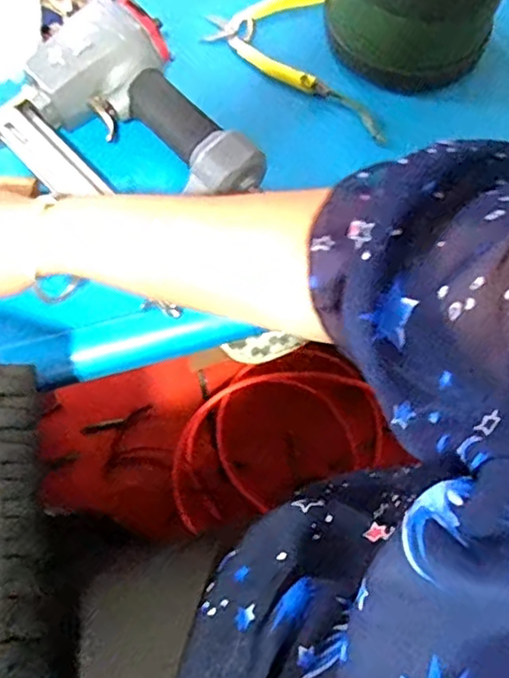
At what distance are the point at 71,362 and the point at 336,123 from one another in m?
0.305

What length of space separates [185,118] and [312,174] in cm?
12.6

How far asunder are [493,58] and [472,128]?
0.071 meters

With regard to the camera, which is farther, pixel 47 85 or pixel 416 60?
pixel 416 60

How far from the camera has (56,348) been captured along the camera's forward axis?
1.437 ft

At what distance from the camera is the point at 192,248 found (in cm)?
34.7

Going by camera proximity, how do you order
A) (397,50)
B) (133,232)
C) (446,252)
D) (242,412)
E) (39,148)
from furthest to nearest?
(242,412) → (397,50) → (39,148) → (133,232) → (446,252)

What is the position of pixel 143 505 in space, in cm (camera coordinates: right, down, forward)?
(-17.0, 25.3, 93.5)

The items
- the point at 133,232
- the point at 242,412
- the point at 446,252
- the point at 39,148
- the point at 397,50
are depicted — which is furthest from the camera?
the point at 242,412

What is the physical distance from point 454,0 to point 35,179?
345mm

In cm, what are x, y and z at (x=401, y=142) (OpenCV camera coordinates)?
(12.6, -17.0, 52.4)

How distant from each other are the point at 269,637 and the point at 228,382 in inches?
24.34

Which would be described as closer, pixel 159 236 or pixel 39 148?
pixel 159 236

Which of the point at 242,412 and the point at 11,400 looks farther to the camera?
the point at 242,412

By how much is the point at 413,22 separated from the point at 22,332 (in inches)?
15.32

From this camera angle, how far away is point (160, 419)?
960 millimetres

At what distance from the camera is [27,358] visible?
1.425 ft

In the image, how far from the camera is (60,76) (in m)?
0.467

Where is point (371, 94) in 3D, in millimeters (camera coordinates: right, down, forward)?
(105, -219, 545)

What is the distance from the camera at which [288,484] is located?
94.9cm

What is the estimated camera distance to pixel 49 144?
46.3 centimetres

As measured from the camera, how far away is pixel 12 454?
30.3 cm

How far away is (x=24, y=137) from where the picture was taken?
0.464 meters
